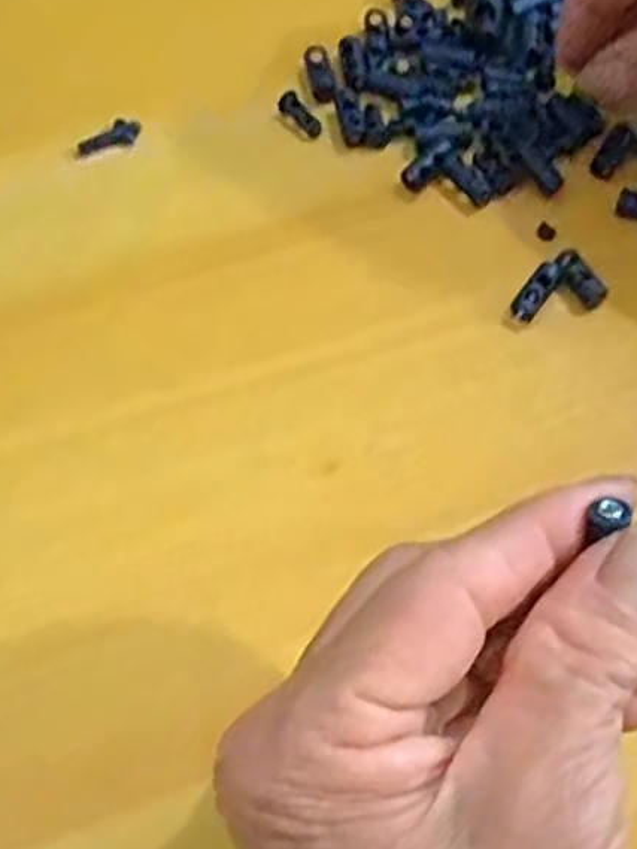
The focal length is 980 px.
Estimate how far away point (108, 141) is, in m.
0.305
